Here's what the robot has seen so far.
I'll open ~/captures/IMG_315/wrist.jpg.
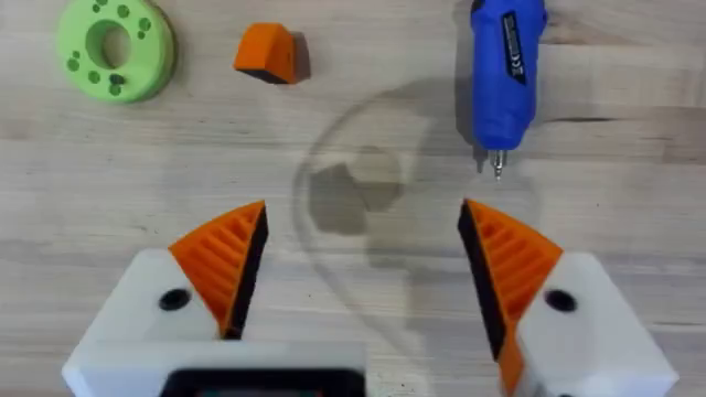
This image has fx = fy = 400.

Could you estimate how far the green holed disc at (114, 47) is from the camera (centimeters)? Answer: 33.6 centimetres
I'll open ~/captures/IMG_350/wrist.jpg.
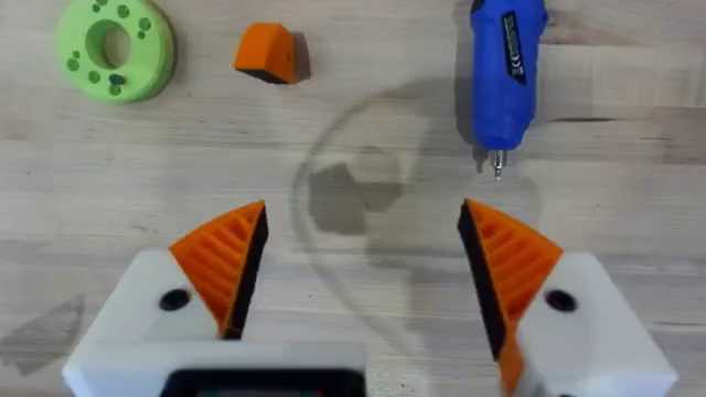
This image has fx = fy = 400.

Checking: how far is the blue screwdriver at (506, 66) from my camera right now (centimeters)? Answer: 28.3 centimetres
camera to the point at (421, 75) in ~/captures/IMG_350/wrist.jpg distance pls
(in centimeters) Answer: 33.0 centimetres
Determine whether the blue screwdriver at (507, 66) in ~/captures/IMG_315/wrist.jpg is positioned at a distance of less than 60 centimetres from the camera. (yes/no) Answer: Yes
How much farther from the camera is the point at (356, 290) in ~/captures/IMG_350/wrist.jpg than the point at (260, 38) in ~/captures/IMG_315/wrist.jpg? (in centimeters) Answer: 9.7 centimetres
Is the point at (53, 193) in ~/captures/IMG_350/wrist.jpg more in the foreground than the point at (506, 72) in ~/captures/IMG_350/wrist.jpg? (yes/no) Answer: No
